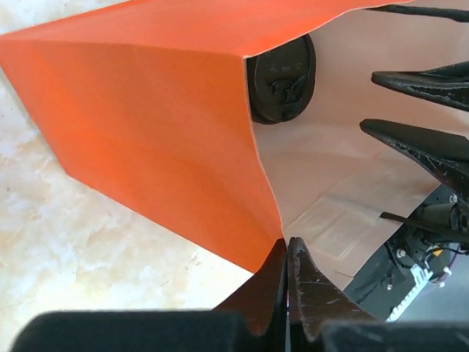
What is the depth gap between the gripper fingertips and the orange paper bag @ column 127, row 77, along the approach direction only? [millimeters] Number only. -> 53
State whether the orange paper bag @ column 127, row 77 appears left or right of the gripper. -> left
